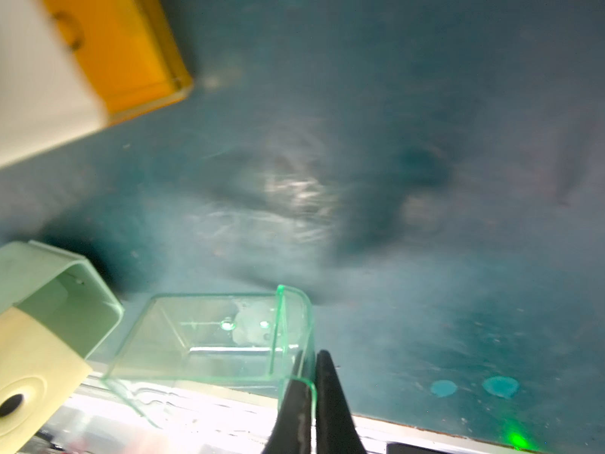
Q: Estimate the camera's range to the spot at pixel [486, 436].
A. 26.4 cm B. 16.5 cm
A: B
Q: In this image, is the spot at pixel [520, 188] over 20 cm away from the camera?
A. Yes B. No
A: B
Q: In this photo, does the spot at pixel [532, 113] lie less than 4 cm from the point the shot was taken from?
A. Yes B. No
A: B
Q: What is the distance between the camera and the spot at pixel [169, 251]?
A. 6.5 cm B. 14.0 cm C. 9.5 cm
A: B
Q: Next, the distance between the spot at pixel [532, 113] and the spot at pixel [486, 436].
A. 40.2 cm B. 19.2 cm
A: B
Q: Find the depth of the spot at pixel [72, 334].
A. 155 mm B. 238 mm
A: A
